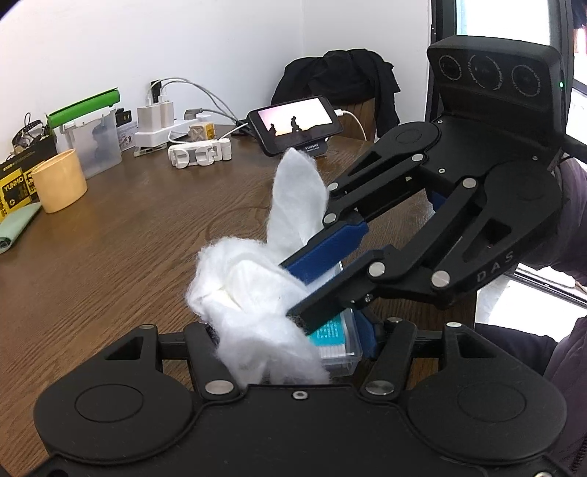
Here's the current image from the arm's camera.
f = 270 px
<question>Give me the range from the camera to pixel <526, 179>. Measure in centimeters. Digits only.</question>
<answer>9.0</answer>
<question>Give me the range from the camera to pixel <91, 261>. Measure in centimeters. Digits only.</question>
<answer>20.2</answer>
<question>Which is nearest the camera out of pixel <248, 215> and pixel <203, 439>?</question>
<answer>pixel <203, 439></answer>
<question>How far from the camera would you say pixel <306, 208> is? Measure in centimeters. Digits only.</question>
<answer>14.0</answer>
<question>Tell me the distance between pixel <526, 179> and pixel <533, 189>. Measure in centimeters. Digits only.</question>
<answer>0.7</answer>
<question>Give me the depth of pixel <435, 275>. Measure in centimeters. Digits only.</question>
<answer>9.2</answer>
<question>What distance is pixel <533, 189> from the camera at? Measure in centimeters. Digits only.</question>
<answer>8.5</answer>
